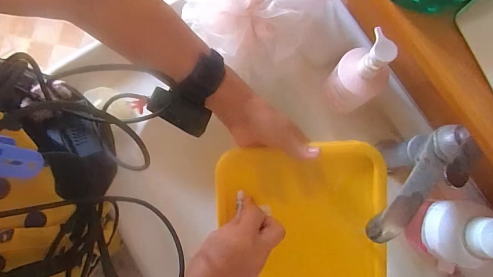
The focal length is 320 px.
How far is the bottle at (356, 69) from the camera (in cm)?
43.8
